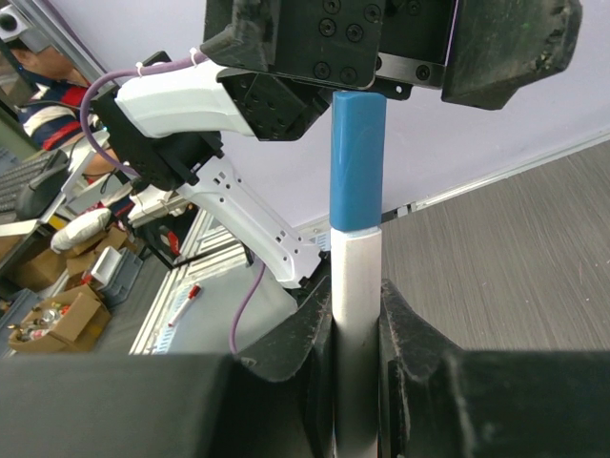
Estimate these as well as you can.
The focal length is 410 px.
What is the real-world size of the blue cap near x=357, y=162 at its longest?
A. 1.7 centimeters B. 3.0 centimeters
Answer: B
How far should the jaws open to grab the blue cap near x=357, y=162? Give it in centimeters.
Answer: 1.1 centimeters.
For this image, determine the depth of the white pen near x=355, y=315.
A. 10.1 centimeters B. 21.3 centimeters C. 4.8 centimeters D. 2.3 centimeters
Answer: A
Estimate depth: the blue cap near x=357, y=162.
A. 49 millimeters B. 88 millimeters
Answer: B
